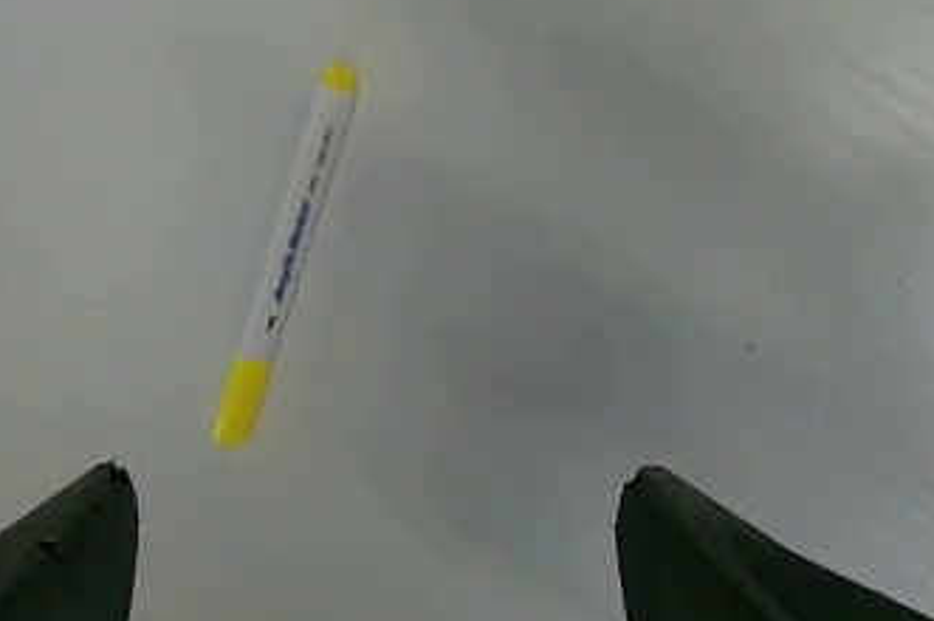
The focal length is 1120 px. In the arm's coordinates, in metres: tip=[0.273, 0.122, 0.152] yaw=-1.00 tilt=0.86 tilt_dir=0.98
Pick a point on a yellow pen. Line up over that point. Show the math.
Yellow pen: at (249, 374)
Where the gripper would land: (642, 360)
Error right in the image ≈ -0.121 m
Error up in the image ≈ -0.009 m
Image right, in the arm's axes = (cos(yaw), sin(yaw)) = (cos(-1.00), sin(-1.00)) = (0.540, -0.841)
Image up, in the arm's axes = (-sin(yaw), cos(yaw)) = (0.841, 0.540)
Move = error right · image right + error up · image up = -0.121 · (0.540, -0.841) + (-0.009) · (0.841, 0.540) = (-0.073, 0.097) m
Target = tip + move = (0.273, 0.122) + (-0.073, 0.097) = (0.200, 0.219) m
Length of the move = √((-0.073)² + 0.097²) = 0.121 m
Already lined up (within 0.02 m)? 0.121 ≥ 0.02, so no
